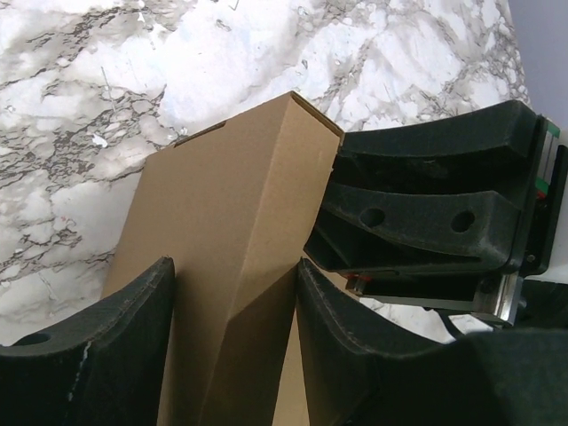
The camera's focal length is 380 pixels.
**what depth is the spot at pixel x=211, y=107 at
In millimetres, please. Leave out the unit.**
265

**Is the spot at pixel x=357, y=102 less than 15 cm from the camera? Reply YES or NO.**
NO

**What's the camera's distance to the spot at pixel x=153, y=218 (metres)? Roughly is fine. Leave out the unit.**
0.19

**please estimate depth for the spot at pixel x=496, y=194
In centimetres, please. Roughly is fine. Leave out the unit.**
13

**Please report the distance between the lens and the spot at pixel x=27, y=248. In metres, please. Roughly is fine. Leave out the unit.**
0.19

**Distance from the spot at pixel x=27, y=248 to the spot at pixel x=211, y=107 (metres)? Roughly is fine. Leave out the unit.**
0.14

